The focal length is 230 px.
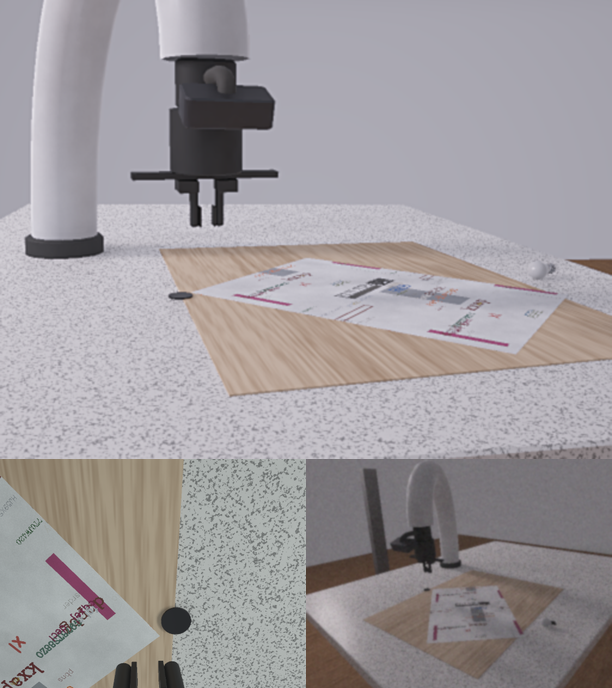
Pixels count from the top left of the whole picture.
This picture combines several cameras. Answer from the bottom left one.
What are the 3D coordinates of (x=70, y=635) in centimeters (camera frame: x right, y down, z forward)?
(-6.5, 4.8, 17.6)

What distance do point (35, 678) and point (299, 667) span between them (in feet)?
0.726

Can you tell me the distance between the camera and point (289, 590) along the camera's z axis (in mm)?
171

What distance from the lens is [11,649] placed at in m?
0.179

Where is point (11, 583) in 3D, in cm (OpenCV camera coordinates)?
(-10.2, 0.8, 16.2)

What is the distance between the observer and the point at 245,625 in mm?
180

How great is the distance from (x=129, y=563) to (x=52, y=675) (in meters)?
0.118

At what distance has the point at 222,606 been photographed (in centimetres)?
17.4

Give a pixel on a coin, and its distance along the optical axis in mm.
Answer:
(176,621), 173 mm

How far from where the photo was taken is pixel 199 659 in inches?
7.42

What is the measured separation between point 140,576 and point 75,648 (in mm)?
81

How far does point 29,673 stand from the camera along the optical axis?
7.34 inches

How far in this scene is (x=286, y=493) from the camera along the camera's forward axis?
151 millimetres

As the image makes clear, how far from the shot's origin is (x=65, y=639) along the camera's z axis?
0.177m

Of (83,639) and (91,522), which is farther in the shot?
(83,639)

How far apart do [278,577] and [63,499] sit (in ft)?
0.512
